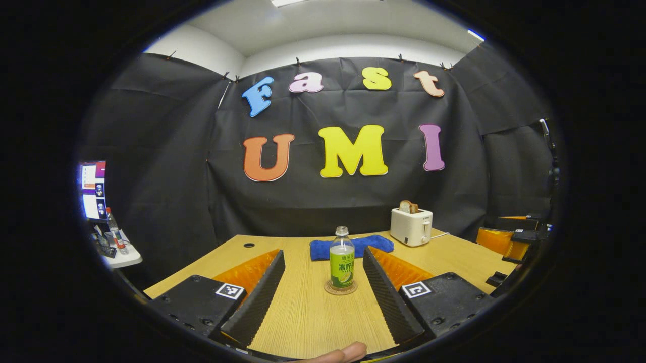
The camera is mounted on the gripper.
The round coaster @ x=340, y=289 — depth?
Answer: 31.0 cm
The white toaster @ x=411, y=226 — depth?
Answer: 53.1 cm
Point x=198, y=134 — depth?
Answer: 68.3 cm
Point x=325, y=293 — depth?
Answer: 30.9 cm
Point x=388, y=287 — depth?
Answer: 7.4 cm
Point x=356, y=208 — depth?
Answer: 74.8 cm
